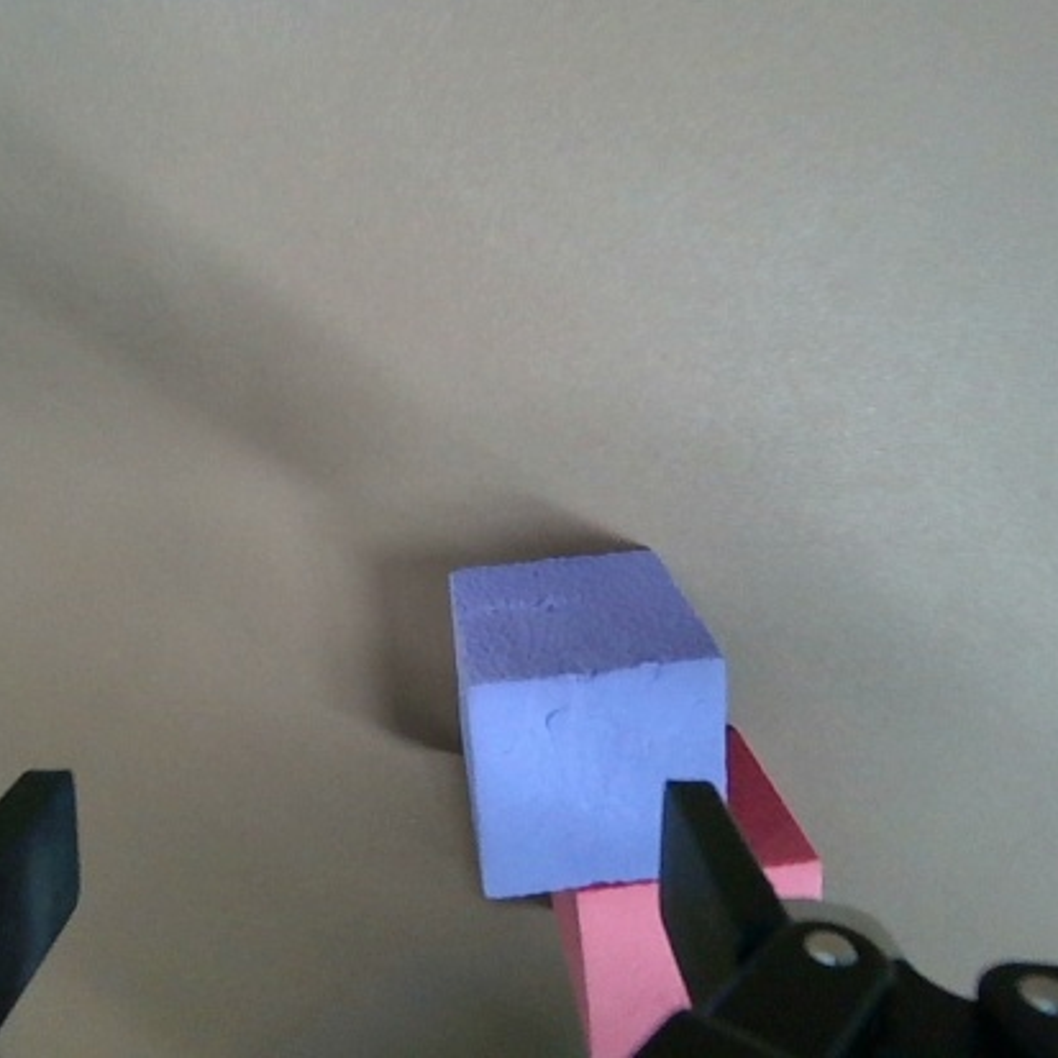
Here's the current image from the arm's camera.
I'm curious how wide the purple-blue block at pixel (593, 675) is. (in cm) 5.8 centimeters
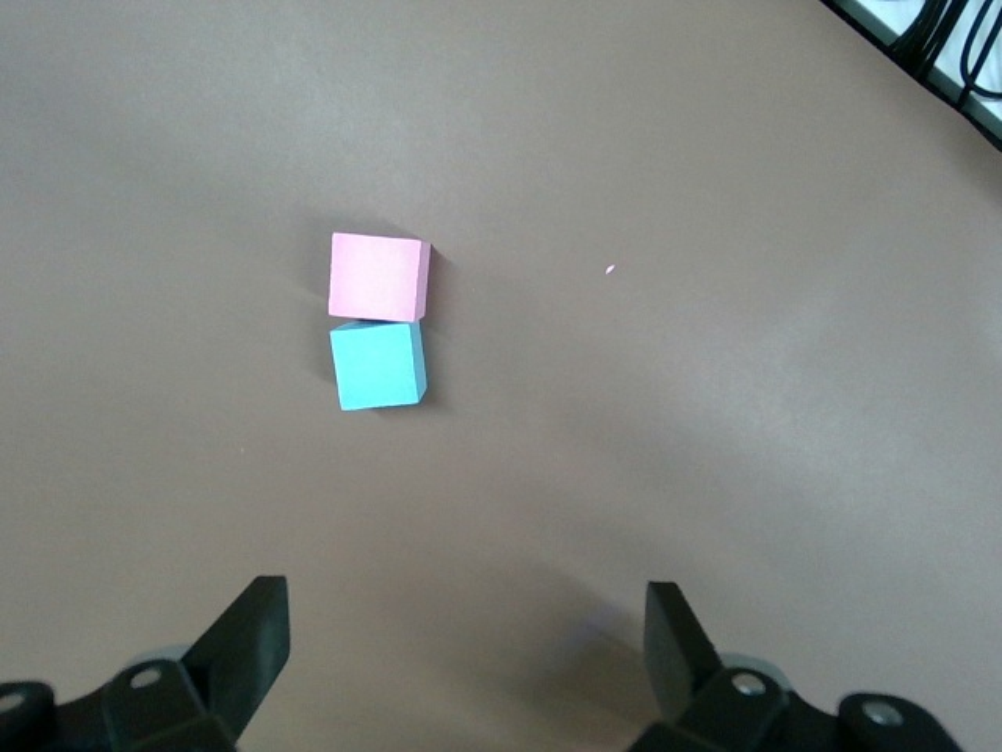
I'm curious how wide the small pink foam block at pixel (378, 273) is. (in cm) 6.8 centimeters
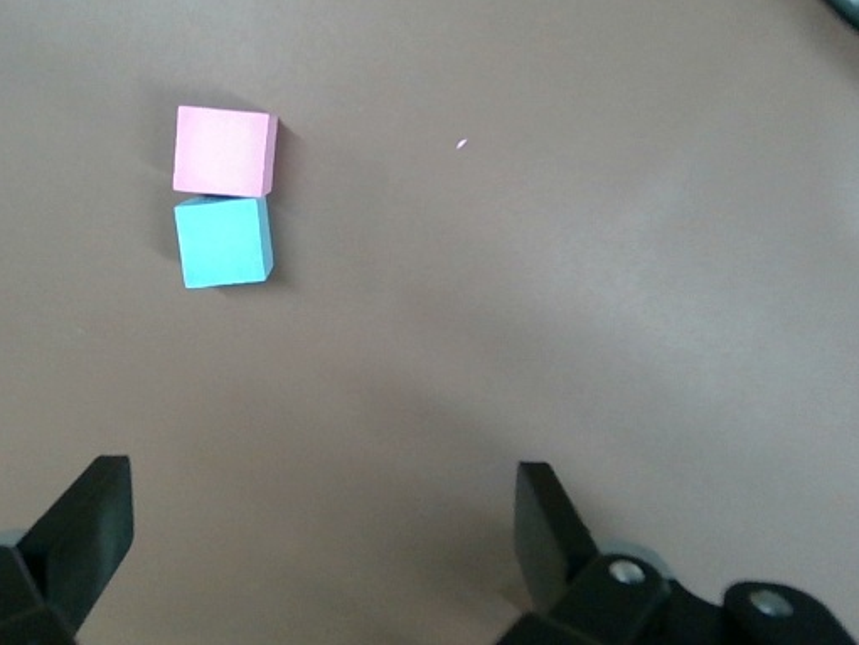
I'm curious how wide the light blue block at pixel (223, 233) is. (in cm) 6.4 centimeters
